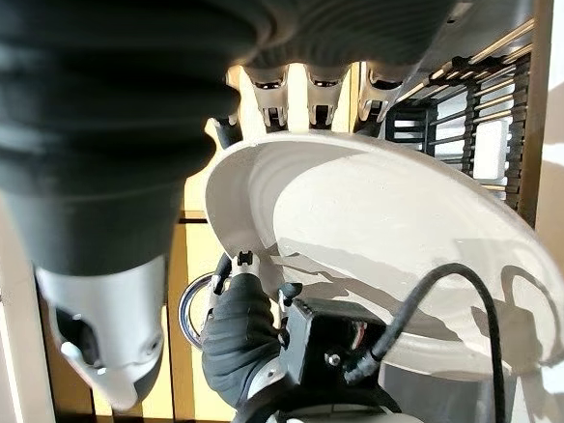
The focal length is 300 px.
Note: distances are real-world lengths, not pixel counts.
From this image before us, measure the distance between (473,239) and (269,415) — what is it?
133 mm

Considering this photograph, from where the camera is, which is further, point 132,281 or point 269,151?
point 269,151

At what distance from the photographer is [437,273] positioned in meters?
0.143

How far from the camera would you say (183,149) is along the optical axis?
0.062 metres

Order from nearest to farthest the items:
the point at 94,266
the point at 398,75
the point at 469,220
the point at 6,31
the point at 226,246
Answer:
1. the point at 6,31
2. the point at 94,266
3. the point at 398,75
4. the point at 469,220
5. the point at 226,246

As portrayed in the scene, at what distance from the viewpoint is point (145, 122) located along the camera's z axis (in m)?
0.053

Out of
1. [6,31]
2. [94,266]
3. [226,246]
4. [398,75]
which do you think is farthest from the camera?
[226,246]

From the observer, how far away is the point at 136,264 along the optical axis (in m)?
0.071

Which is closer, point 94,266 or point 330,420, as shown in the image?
point 94,266

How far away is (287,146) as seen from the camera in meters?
0.168

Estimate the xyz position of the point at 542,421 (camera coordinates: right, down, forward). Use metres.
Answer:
(0.184, 0.149, 0.207)

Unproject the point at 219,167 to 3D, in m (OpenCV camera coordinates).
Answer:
(-0.037, -0.026, 0.180)

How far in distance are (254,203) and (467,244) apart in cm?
13.8

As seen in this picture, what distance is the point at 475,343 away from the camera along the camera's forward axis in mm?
207

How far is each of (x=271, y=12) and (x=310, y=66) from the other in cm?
3.9

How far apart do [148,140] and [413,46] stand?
0.229 feet

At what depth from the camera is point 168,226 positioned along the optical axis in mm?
73

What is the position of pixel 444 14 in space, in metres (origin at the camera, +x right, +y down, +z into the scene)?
(0.035, -0.043, 0.069)

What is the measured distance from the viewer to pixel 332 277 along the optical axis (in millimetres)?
246

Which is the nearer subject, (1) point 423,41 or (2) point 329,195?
(1) point 423,41

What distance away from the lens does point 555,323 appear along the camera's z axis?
0.158 meters

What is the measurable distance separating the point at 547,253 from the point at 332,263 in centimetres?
13.4

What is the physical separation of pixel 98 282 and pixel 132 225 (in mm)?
18
